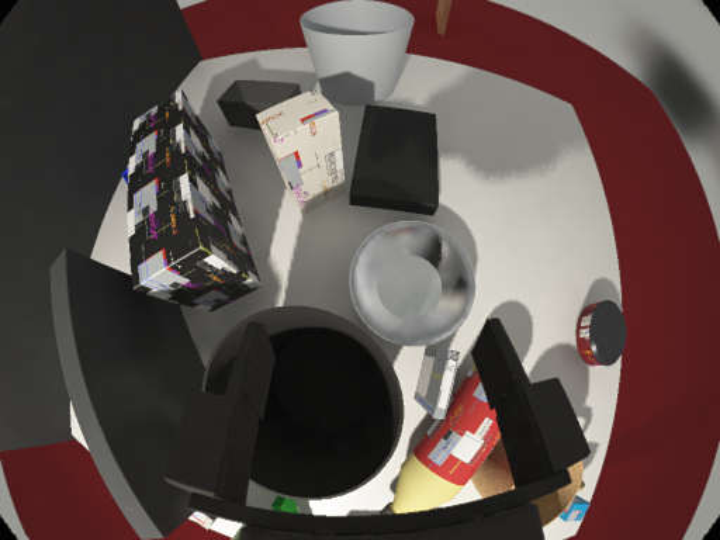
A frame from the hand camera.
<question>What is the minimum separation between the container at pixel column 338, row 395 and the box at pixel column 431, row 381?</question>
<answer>~0.033 metres</answer>
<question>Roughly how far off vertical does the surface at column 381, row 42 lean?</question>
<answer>~6 degrees</answer>
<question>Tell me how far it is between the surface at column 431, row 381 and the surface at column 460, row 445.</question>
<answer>~0.064 metres</answer>
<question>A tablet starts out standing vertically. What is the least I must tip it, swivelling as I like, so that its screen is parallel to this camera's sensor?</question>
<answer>~75 degrees</answer>
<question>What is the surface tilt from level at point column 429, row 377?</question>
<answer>~90 degrees</answer>
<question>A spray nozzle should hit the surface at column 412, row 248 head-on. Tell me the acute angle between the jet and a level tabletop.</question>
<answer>~55 degrees</answer>
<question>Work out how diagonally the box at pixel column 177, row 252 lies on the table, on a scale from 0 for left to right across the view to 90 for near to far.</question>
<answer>~64 degrees</answer>
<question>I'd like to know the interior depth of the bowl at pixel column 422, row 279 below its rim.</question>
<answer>~0.028 metres</answer>
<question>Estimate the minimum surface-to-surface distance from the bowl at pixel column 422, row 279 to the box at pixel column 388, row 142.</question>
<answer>~0.028 metres</answer>
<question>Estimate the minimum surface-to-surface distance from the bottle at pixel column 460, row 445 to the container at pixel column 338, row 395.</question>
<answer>~0.053 metres</answer>
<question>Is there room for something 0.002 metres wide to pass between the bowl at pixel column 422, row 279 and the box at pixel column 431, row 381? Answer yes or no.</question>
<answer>yes</answer>
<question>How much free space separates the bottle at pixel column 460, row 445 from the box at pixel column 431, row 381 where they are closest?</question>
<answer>~0.016 metres</answer>
